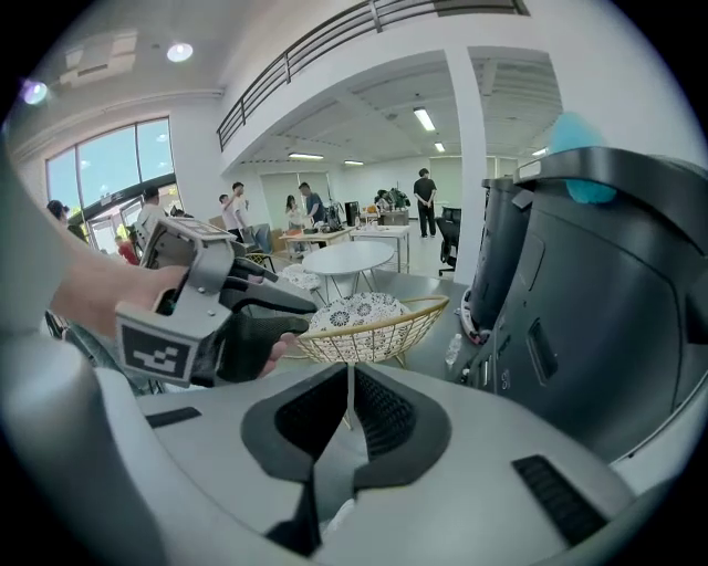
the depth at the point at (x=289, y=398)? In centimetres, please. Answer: 6.1 cm
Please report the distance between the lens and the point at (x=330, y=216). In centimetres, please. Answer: 301.5 cm
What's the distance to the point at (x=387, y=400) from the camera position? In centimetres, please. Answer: 7.1 cm
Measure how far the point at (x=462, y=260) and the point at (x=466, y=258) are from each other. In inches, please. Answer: 1.8 in
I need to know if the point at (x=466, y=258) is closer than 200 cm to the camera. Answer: yep
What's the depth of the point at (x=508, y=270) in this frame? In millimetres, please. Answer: 739 mm
